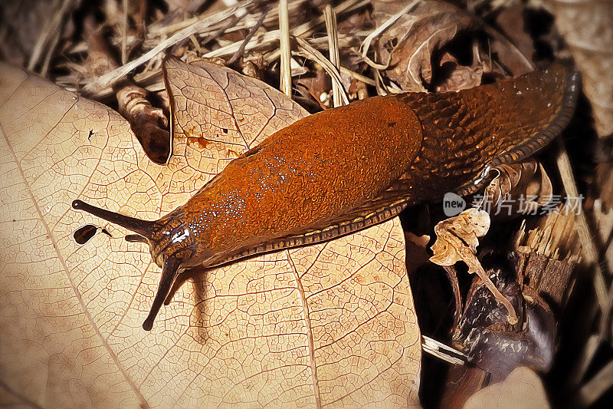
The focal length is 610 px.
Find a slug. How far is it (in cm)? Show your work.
Location: (352, 171)
Endpoints: (129, 240), (578, 87)
Size in pixels = √((578 − 129)² + (240 − 87)²) = 474 px
Actual size ≈ 8.3 cm
Depth = focal length × actual size / size in pixels = 610 × 8.3 / 474 = 10.7 cm
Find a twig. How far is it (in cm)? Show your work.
Location: (583, 227)
Endpoints: (558, 138), (604, 311)
Size in pixels = √((604 − 558)² + (311 − 138)²) = 179 px
Actual size ≈ 3.6 cm
Depth = focal length × actual size / size in pixels = 610 × 3.6 / 179 = 12.3 cm
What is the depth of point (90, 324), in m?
0.100
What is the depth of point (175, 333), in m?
0.100
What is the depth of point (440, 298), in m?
0.116
